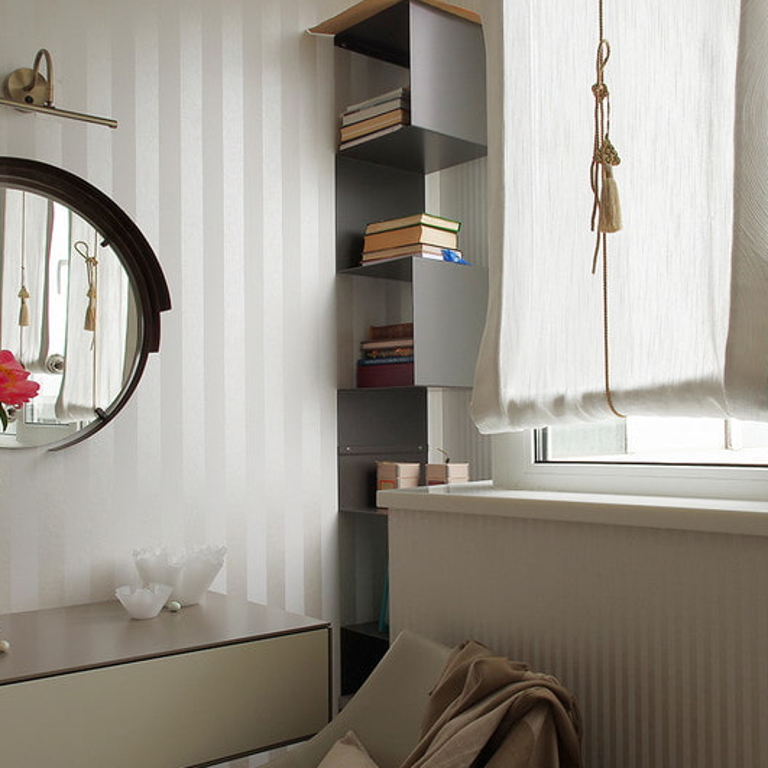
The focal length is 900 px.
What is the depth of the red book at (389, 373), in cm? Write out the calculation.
Endpoints: (356, 375), (414, 374)
Actual size ≈ 16.9 cm
Apparent size = √((414 − 356)² + (375 − 374)²) = 58 px
Distance from the camera = focal length × actual size / apparent size = 900 × 16.9 / 58 = 262.2 cm
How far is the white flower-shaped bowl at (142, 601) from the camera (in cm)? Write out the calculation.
Endpoints: (114, 595), (170, 594)
Actual size ≈ 12.8 cm
Apparent size = √((170 − 114)² + (595 − 594)²) = 56 px
Distance from the camera = focal length × actual size / apparent size = 900 × 12.8 / 56 = 205.7 cm
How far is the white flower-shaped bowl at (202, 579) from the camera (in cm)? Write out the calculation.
Endpoints: (220, 545), (182, 606)
Actual size ≈ 17.7 cm
Apparent size = √((220 − 182)² + (606 − 545)²) = 72 px
Distance from the camera = focal length × actual size / apparent size = 900 × 17.7 / 72 = 221.2 cm
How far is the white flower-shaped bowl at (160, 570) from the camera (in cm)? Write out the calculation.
Endpoints: (134, 567), (181, 567)
Actual size ≈ 11.3 cm
Apparent size = 181 − 134 = 47 px
Distance from the camera = focal length × actual size / apparent size = 900 × 11.3 / 47 = 216.4 cm
